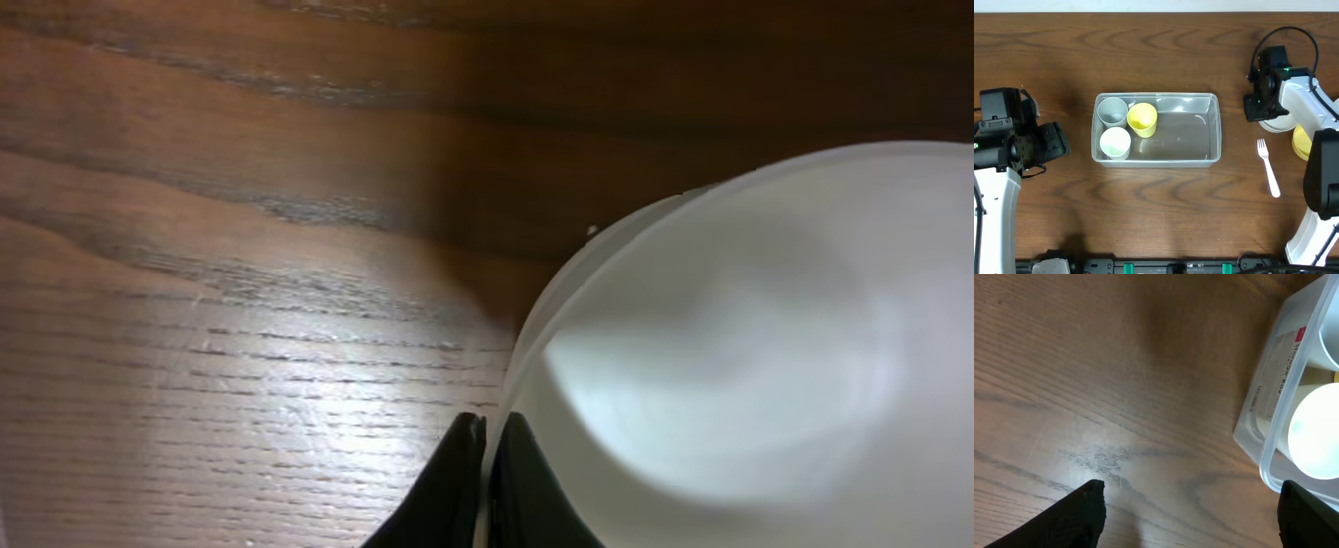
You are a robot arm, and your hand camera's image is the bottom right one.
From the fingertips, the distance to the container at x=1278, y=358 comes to 189 mm.
